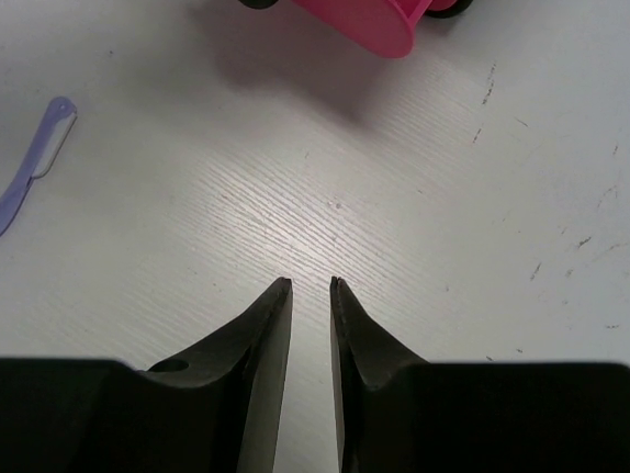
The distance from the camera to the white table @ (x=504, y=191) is 12 inches.
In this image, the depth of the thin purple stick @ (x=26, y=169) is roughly 11 inches.
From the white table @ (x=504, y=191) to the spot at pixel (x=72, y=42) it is 12 inches.
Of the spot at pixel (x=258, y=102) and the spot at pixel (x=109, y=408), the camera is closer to the spot at pixel (x=109, y=408).
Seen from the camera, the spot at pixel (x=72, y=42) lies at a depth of 12 inches.
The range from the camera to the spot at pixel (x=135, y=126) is 11 inches.
